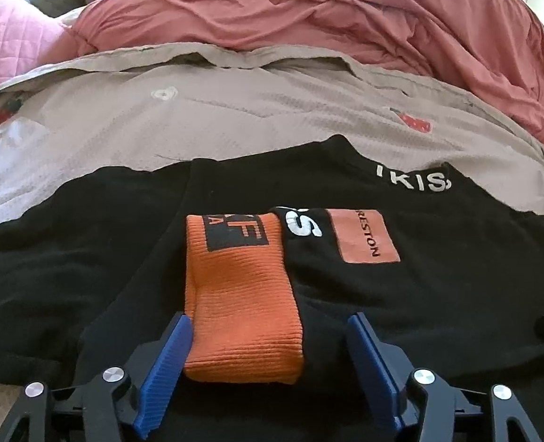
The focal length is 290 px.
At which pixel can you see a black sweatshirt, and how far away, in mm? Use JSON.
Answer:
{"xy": [433, 306], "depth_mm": 139}

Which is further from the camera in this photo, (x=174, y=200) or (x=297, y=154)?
(x=297, y=154)

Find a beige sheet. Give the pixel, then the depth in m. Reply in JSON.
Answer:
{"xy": [268, 118], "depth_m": 0.286}

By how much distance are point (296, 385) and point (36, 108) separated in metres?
0.42

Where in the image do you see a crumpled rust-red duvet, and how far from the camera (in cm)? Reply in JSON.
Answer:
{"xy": [362, 19], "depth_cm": 42.1}

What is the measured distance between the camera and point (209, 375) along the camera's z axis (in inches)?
3.85

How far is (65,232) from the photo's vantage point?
14.4 cm

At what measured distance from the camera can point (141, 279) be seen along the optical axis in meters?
0.13

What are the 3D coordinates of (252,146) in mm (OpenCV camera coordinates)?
(-17, -65, 247)

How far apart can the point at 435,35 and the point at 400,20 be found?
7.7 centimetres

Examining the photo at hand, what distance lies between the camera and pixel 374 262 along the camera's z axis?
16.0 centimetres

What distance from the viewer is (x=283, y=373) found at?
10.0 cm

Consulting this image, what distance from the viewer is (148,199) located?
17.0 centimetres

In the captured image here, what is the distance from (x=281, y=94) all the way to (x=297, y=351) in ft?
0.99

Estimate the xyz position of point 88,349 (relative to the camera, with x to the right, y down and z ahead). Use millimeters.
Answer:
(-76, 51, 93)

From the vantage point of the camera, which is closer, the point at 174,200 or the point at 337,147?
the point at 174,200

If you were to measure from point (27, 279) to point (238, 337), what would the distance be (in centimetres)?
11.9

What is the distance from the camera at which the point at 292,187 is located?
20.1 centimetres

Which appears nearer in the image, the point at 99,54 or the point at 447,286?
the point at 447,286

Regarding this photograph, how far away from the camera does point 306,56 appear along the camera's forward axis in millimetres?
396
